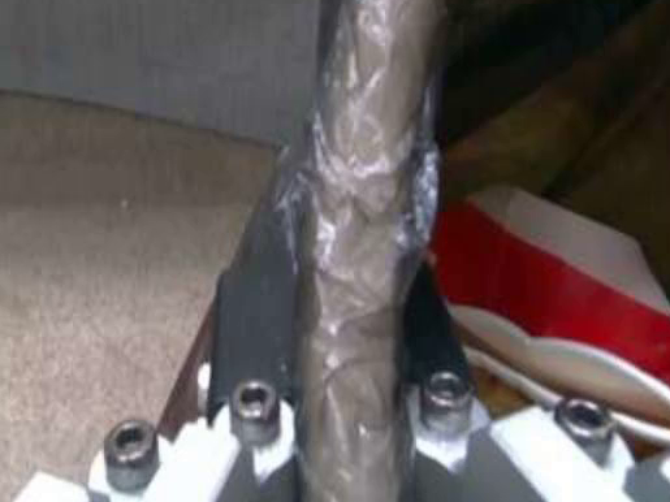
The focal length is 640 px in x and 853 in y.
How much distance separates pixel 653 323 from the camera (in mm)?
246

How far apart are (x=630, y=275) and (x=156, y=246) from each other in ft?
1.31

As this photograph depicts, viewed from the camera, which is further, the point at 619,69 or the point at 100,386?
the point at 100,386

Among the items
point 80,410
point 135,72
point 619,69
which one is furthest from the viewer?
point 135,72

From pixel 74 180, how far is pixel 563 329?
458 mm

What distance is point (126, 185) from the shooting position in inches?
22.46

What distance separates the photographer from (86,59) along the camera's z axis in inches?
22.45

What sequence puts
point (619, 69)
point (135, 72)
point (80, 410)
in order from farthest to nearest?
point (135, 72)
point (80, 410)
point (619, 69)

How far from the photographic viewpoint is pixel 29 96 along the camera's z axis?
1.922 feet

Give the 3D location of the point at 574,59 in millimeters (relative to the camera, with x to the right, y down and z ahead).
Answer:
(81, -50, 228)

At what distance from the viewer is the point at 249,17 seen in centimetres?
54.4

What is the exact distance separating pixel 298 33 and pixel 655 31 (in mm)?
371

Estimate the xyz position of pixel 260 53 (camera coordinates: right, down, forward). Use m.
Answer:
(-0.069, -0.134, 0.567)

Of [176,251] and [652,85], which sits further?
[176,251]

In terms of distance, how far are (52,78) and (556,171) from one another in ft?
1.61

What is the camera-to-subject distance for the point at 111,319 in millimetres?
507

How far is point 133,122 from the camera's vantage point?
0.60m

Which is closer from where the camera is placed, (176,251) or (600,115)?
(600,115)

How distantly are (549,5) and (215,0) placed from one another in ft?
1.25

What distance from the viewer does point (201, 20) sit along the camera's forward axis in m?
0.55

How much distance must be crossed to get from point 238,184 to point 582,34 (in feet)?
1.37

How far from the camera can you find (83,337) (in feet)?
1.62

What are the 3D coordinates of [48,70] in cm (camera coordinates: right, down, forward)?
(-27.5, -13.0, 57.7)
